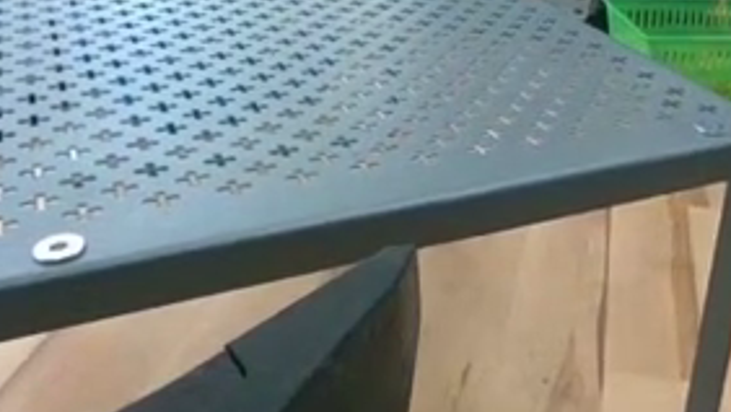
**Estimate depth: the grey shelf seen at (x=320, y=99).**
23.8cm

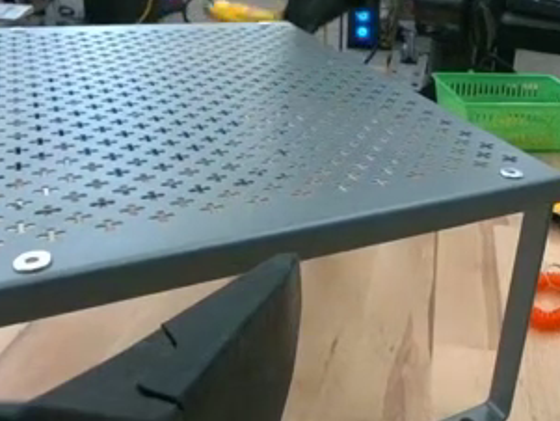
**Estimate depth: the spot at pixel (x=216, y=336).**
7.6cm

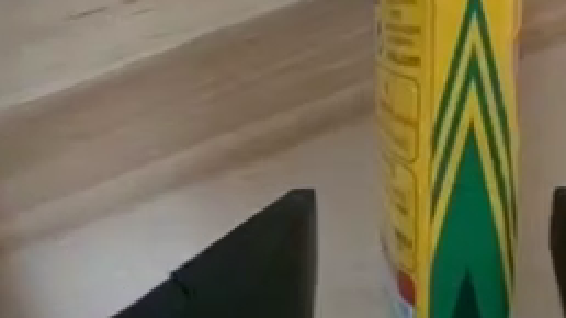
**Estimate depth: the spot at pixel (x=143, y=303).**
7.2cm

